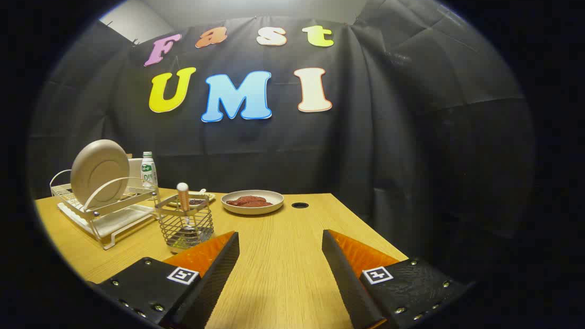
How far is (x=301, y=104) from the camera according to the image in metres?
0.803

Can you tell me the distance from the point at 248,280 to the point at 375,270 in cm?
19.4

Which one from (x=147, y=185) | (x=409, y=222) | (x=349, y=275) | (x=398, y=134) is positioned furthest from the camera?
(x=398, y=134)

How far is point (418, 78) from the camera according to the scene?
0.517m

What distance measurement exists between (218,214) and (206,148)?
0.459 metres

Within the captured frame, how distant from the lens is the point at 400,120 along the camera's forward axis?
2.047ft

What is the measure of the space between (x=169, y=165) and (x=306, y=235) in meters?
0.779

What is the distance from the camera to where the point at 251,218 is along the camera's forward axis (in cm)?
41.9

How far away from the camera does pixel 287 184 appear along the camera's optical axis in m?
0.811

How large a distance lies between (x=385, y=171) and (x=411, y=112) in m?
0.320

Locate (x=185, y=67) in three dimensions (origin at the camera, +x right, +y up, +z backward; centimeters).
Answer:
(-61.2, 65.0, -71.5)

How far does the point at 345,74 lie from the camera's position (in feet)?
2.619

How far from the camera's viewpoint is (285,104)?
2.628 ft

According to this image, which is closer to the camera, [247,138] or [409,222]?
[409,222]

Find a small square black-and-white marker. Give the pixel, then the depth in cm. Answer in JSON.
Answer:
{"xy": [183, 275], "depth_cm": 5.7}

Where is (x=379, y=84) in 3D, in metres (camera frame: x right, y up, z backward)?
(0.431, 0.445, -0.691)

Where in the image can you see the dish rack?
(104, 212)

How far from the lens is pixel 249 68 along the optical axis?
0.771m

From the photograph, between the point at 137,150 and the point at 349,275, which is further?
the point at 137,150

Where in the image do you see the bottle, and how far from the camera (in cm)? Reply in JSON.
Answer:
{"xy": [148, 171], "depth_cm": 46.2}
